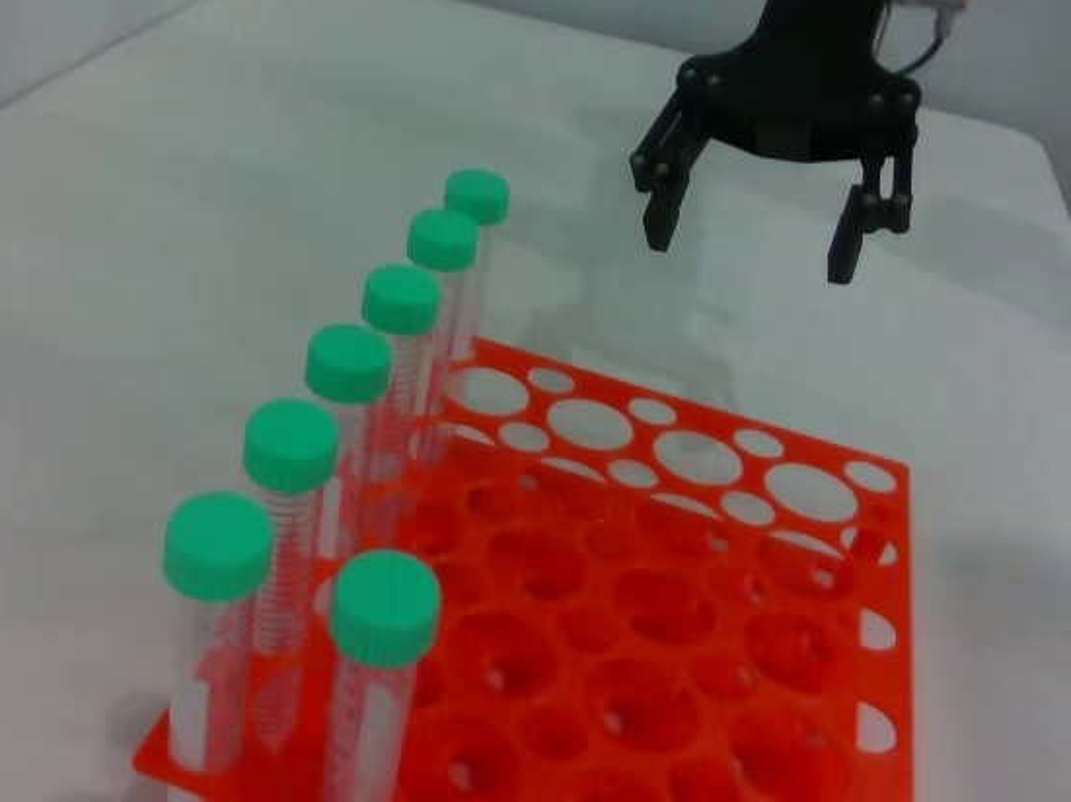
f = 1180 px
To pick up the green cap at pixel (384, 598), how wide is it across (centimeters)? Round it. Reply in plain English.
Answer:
The green cap at pixel (384, 598) is approximately 2 cm in width.
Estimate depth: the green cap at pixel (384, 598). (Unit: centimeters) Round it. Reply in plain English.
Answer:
The image puts the green cap at pixel (384, 598) at a depth of 22 cm.
